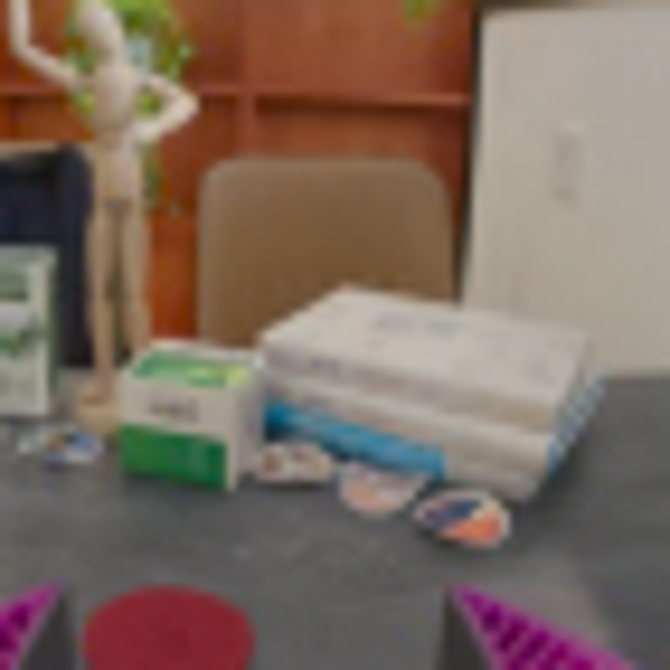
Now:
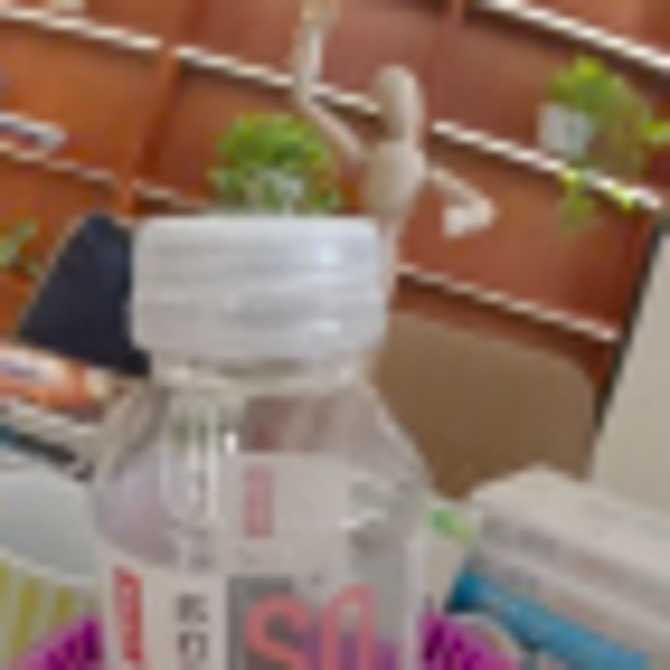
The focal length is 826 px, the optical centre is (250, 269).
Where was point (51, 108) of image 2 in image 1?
out of view
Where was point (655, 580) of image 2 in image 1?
[430, 379]
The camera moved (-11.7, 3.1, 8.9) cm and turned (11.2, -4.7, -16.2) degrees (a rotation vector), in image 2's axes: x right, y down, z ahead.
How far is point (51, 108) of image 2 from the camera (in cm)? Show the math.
Match in image 1: out of view, so can't triangulate
Depth by eye ≈ 272.0 cm
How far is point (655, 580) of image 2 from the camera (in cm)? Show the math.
Match in image 1: (430, 379)
Lens distortion: too large to triangulate
Depth by eye ≈ 42.8 cm
